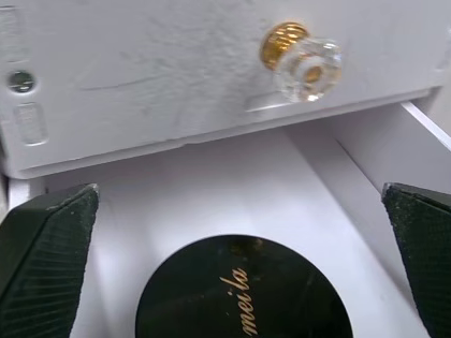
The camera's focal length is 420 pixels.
1. In a NumPy image array indexed as img[row, col] with row 0 at the top, is the row index of the crystal knob larger than that of the black-lidded compact?
no
2. Assuming grippers parked at each side edge of the image and the closer one picks things up, will the right gripper pick up the crystal knob?
yes
3. When a scanner sweeps this picture from top to bottom, does it reach the crystal knob earlier than the black-lidded compact?
yes
